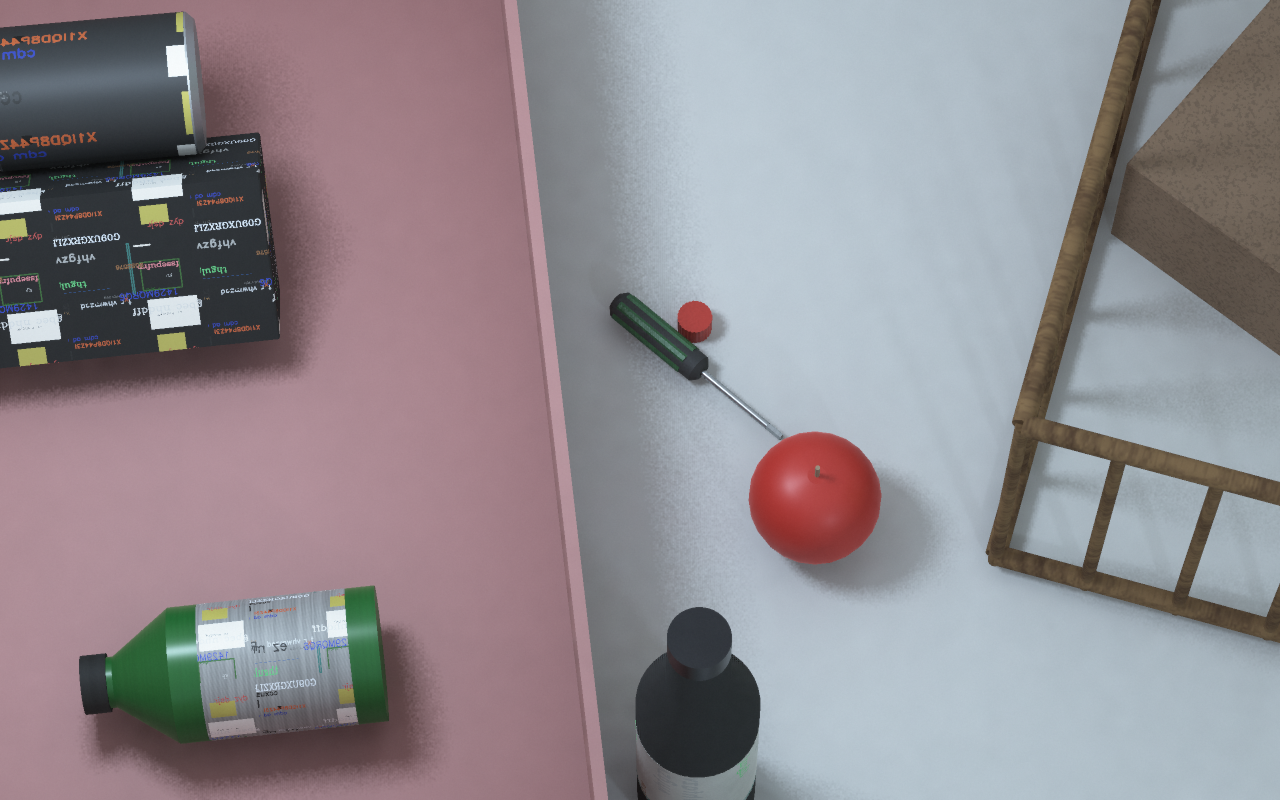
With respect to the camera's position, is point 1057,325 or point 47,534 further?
point 47,534

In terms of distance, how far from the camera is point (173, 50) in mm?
2094

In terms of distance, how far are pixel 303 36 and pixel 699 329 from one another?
0.929ft

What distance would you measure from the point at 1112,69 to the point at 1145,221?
0.491 feet

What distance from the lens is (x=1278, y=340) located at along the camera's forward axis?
2169mm

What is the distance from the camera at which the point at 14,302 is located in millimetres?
2122

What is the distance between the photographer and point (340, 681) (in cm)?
204.7

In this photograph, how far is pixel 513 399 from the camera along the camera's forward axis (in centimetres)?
217.3

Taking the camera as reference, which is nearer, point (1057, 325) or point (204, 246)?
point (1057, 325)

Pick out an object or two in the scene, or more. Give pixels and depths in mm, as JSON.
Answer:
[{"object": "bottle", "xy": [248, 667], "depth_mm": 2044}, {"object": "screwdriver", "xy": [673, 348], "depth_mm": 2169}]

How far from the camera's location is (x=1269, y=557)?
2.139 m

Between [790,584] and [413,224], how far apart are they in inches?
11.32

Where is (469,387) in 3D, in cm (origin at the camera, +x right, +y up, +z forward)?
(-9.0, 0.7, 217.6)

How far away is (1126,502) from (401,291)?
0.402m

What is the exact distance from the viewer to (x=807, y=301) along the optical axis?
219.8 cm

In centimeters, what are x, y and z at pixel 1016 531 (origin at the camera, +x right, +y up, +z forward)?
(19.7, -6.9, 214.5)

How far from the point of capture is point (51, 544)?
2142 millimetres
